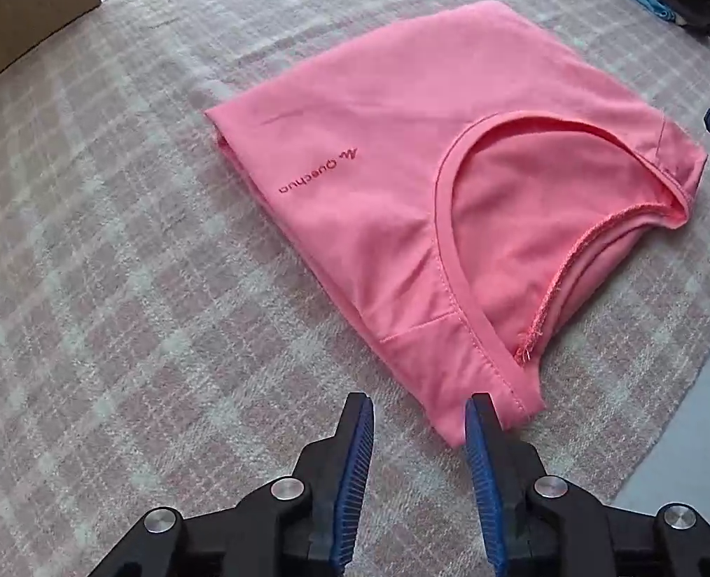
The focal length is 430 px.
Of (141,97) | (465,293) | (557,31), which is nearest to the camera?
(465,293)

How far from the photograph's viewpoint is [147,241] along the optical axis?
0.652 feet

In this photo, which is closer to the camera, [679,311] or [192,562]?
[192,562]

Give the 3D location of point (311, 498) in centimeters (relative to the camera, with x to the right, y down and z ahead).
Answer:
(-1.0, 4.1, 7.7)

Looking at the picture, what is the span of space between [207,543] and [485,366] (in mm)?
120

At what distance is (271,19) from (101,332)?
0.240m

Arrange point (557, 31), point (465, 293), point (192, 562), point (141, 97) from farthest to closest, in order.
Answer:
point (557, 31) → point (141, 97) → point (465, 293) → point (192, 562)

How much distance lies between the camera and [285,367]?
0.582 feet

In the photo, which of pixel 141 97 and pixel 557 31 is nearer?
pixel 141 97

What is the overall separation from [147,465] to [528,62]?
1.084ft

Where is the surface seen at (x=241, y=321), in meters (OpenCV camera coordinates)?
(-0.050, 0.014, 0.185)

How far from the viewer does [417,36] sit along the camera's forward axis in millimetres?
257

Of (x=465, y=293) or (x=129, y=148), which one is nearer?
(x=465, y=293)

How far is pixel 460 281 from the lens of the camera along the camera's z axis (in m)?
0.170

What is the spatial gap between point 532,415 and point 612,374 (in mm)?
48

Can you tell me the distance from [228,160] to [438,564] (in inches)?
8.53

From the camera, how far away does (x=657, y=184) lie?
0.694 feet

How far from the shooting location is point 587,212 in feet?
0.664

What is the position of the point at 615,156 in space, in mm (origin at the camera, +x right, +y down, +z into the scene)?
(152, -80, 212)

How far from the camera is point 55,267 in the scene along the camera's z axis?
19.2 cm

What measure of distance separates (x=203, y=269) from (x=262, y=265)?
0.029m

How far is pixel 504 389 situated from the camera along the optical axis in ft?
0.499

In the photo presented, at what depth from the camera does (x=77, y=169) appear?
0.710 feet
